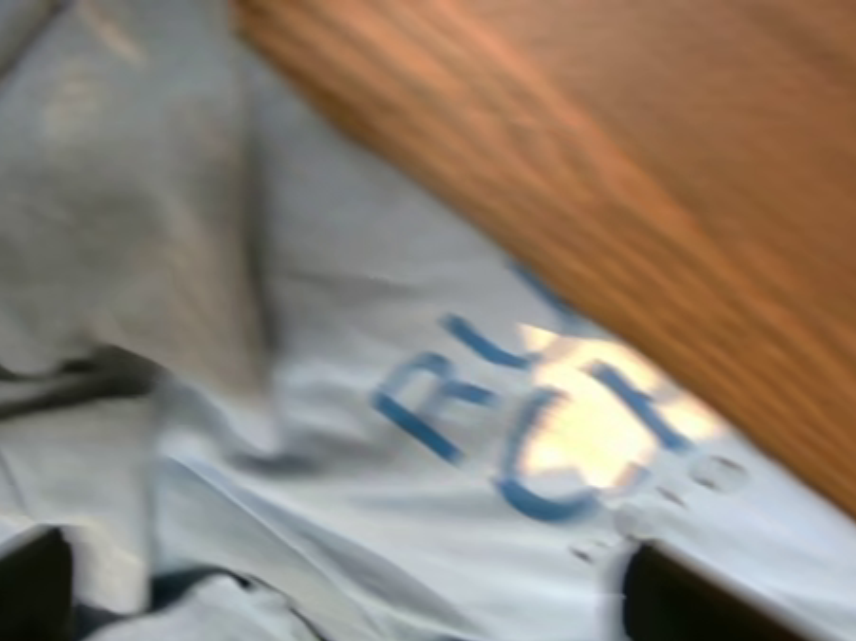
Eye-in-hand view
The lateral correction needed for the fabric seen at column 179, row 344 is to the left.
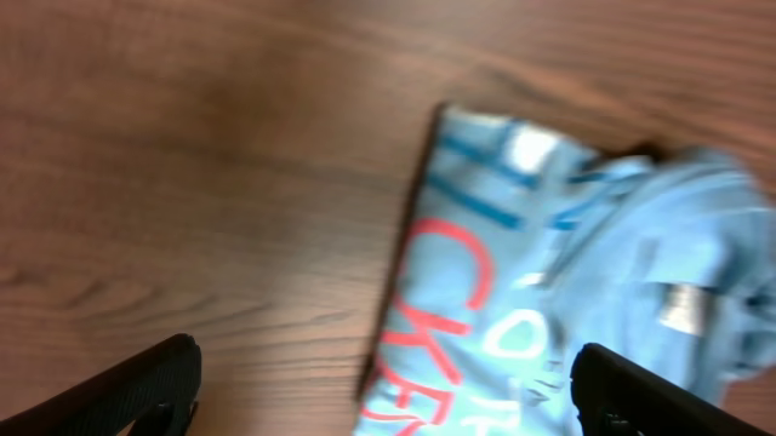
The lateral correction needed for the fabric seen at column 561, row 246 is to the right.
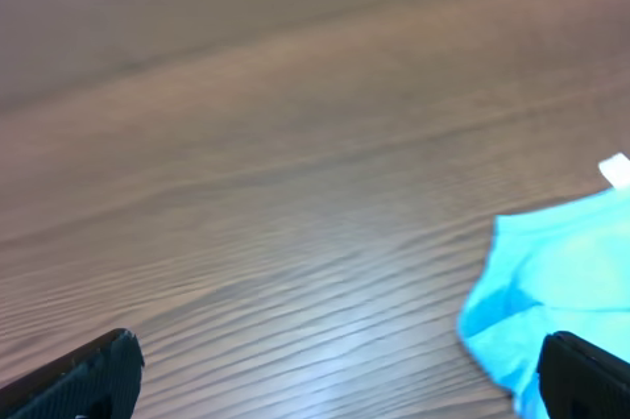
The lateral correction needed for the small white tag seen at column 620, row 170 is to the right.
